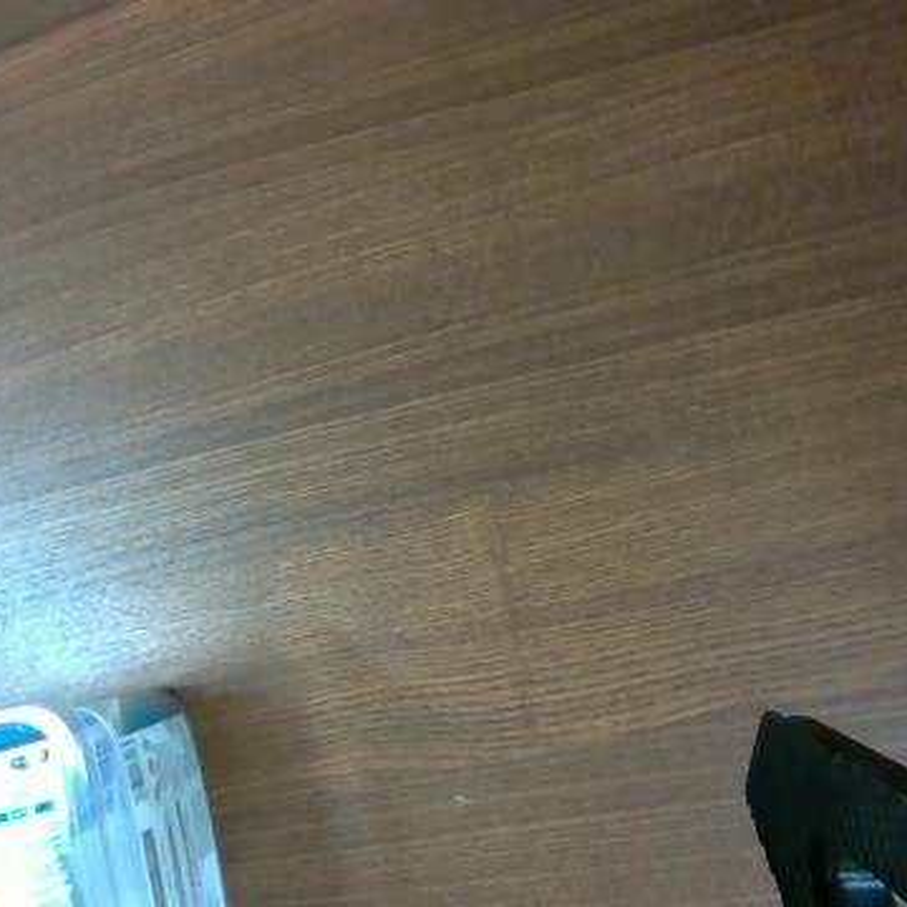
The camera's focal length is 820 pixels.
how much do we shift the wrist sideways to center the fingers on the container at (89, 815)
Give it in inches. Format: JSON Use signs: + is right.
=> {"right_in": -3.9}
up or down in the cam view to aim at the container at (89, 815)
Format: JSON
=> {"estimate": "down"}
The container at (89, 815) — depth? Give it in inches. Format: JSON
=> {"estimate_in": 10.7}
